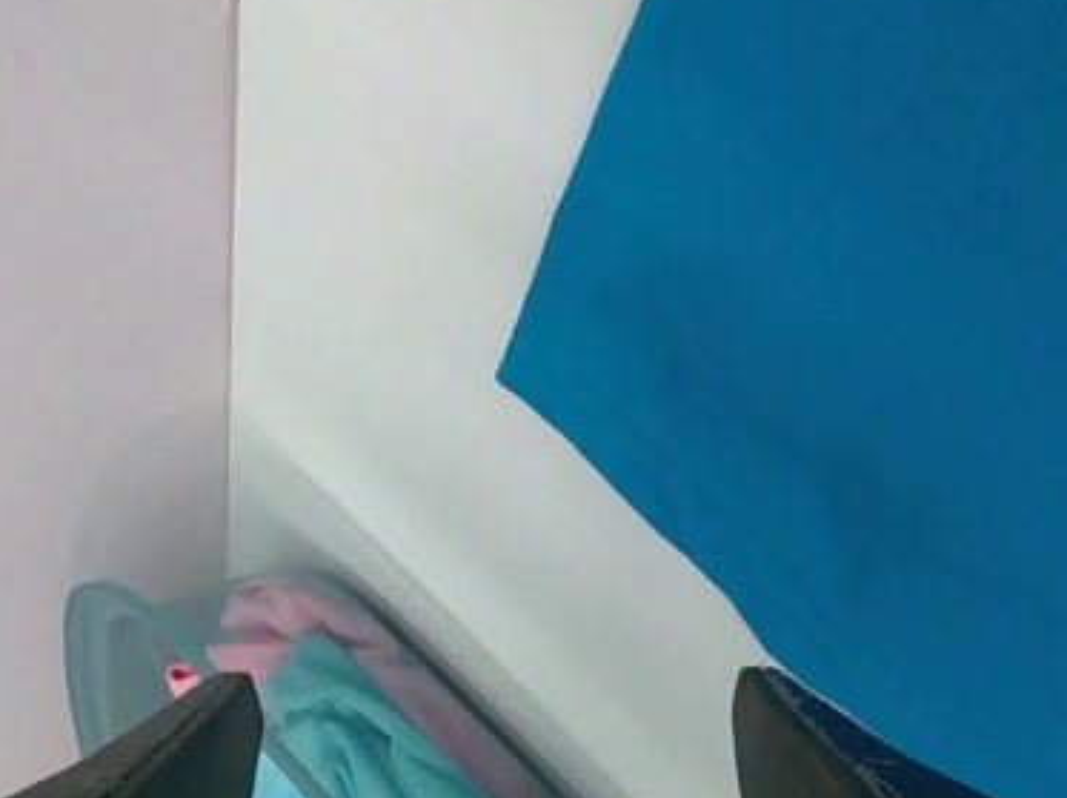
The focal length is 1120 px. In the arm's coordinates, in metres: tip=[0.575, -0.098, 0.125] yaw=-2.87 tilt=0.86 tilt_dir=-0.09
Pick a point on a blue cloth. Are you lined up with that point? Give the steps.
Blue cloth: pixel (1011, 296)
Spot straight below the gripper: (891, 444)
Error right in the picture ≈ 0.014 m
Error up in the picture ≈ 0.032 m
Picture right, in the arm's axes = (cos(yaw), sin(yaw)) = (cos(-2.87), sin(-2.87)) = (-0.963, -0.268)
Picture up, in the arm's axes = (-sin(yaw), cos(yaw)) = (0.268, -0.963)
Move = error right × picture right + error up × picture up = 0.014 × (-0.963, -0.268) + 0.032 × (0.268, -0.963) = (-0.005, -0.035) m
New position = tip + move = (0.575, -0.098) + (-0.005, -0.035) = (0.570, -0.133) m
Length of the move = √((-0.005)² + (-0.035)²) = 0.035 m
Lined up (within 0.02 m)? 0.035 ≥ 0.02, so no
